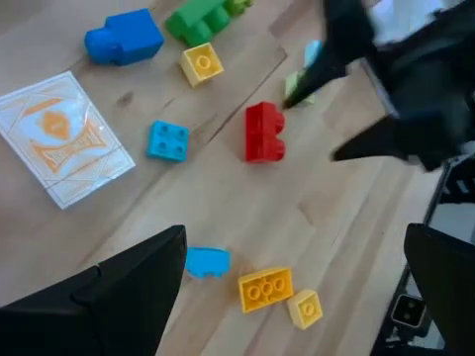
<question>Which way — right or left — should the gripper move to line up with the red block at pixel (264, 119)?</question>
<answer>Left.</answer>
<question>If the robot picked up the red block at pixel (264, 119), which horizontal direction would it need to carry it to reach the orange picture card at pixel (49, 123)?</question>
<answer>Left.</answer>
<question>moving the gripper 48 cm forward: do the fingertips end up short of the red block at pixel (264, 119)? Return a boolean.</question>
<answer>False</answer>
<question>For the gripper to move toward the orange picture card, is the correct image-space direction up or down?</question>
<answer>Up.</answer>
